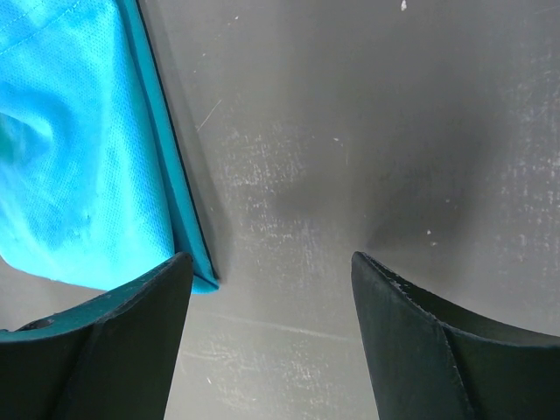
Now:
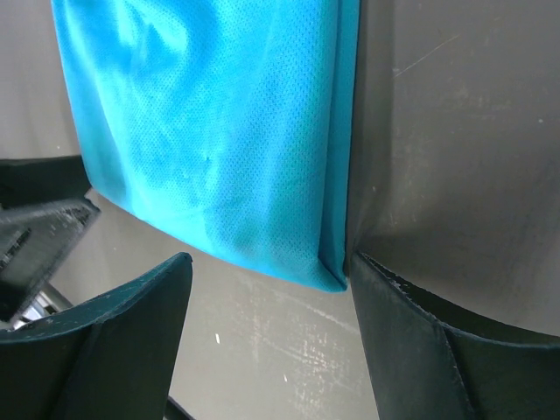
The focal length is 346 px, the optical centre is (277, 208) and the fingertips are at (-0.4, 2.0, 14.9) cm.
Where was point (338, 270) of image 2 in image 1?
[206, 275]
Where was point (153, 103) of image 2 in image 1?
[38, 183]
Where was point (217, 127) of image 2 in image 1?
[89, 191]
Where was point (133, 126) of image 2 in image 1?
[26, 204]
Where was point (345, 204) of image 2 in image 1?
[196, 225]
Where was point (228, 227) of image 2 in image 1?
[117, 262]
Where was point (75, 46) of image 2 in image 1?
out of view
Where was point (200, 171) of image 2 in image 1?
[85, 226]
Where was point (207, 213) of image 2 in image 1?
[98, 257]
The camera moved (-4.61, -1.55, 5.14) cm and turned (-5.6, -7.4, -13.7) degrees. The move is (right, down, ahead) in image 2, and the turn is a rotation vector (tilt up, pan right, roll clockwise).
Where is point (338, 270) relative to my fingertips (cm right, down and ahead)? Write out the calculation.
Match in image 1: (206, 275)
Lens distortion: small
Corrected for the turn = (206, 275) rotated by (5.6, 7.4, 13.7) degrees = (242, 227)
Shift in x = 242 - 338 = -96 px
Pixels from centre = 242 - 277 = -35 px
Depth = (focal length · move right - pixels from centre · move ahead) / shift = (346 · (-4.61) - (-35) · 5.14) / (-96) = (-1595.06 - (-179.9)) / (-96) = -1415.16 / (-96) = 14.7 cm
Right of the camera = (x - centre x) · depth / focal length = (338 - 277) · 14.7 / 346 = 2.6 cm
Down from the camera = (y - centre y) · depth / focal length = (270 - 208) · 14.7 / 346 = 2.6 cm
Offset = (right, down, depth) - fingertips = (2.6, 2.6, 14.7) - (-0.4, 2.0, 14.9) = (3.0, 0.6, -0.2) cm
Would closing now pinch that exact spot? maybe
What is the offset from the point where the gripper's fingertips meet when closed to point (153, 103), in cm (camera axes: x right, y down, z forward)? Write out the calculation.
Match in image 1: (38, 183)
Lens distortion: small
Corrected for the turn = (38, 183) rotated by (5.6, 7.4, 13.7) degrees = (110, 104)
Shift in x = 110 - 153 = -43 px
Pixels from centre = 110 - 277 = -167 px
Depth = (focal length · move right - pixels from centre · move ahead) / shift = (346 · (-4.61) - (-167) · 5.14) / (-43) = (-1595.06 - (-858.38)) / (-43) = -736.68 / (-43) = 17.1 cm
Right of the camera = (x - centre x) · depth / focal length = (153 - 277) · 17.1 / 346 = -6.1 cm
Down from the camera = (y - centre y) · depth / focal length = (103 - 208) · 17.1 / 346 = -5.2 cm
Offset = (right, down, depth) - fingertips = (-6.1, -5.2, 17.1) - (-0.4, 2.0, 14.9) = (-5.7, -7.2, 2.2) cm
Would closing now pinch that exact spot? no
